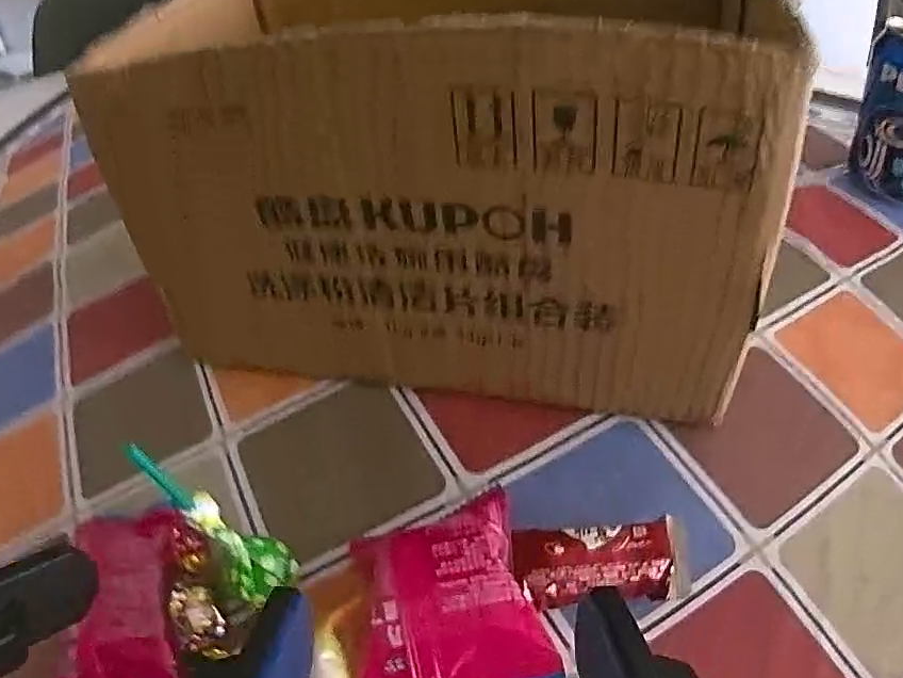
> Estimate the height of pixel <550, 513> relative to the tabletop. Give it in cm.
about 0.0 centimeters
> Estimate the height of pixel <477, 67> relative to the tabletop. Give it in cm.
about 13.9 centimeters
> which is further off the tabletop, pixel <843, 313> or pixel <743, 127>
pixel <743, 127>
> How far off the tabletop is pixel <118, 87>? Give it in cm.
about 14.3 centimeters
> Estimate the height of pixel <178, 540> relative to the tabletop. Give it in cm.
about 1.6 centimeters
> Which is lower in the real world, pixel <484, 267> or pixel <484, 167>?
pixel <484, 267>
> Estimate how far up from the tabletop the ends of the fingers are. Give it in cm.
about 7.5 centimeters
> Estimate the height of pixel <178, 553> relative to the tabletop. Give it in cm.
about 1.6 centimeters
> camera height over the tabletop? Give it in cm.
about 19.9 centimeters
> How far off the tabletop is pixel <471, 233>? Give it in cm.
about 8.4 centimeters
